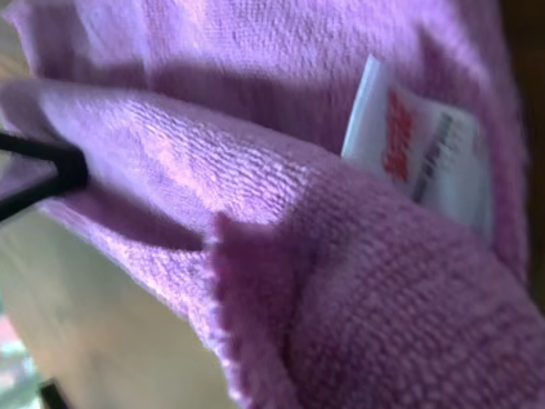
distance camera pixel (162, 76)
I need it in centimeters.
15.2 centimeters.

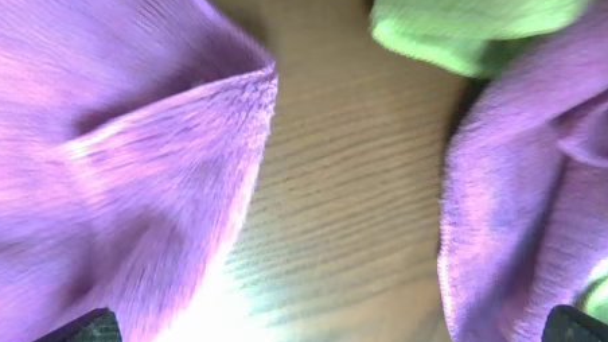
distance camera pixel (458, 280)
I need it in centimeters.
22.4 centimeters.

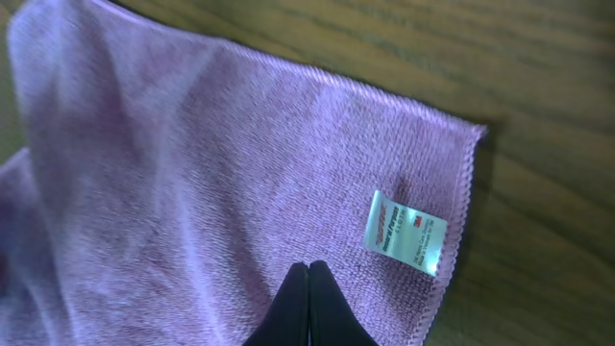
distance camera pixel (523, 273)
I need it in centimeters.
10.8 centimeters.

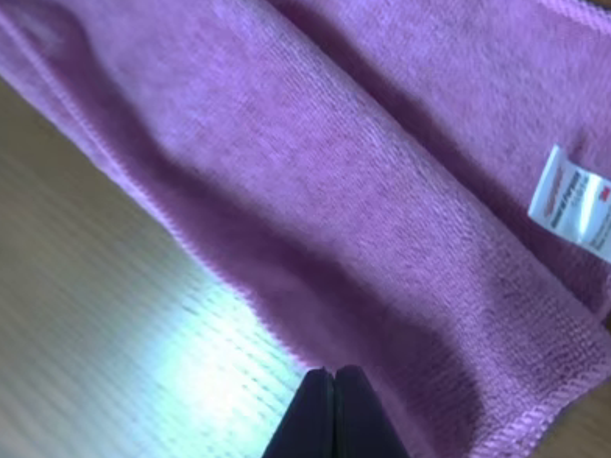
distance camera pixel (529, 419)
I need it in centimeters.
12.8 centimeters.

